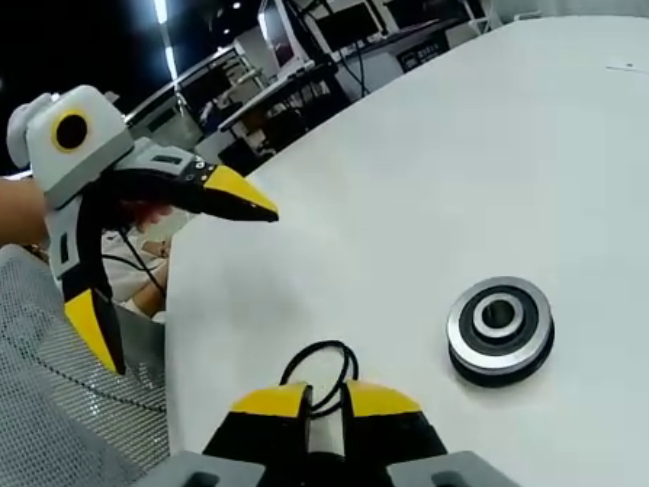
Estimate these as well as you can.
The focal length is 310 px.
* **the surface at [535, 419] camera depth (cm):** 7.6
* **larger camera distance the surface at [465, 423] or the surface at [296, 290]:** surface at [296, 290]
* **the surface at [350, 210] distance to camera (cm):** 25.6
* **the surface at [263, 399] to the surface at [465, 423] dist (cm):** 7.3
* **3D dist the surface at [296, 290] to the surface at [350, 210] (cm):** 8.7
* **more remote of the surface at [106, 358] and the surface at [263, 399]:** surface at [106, 358]
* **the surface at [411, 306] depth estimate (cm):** 14.8
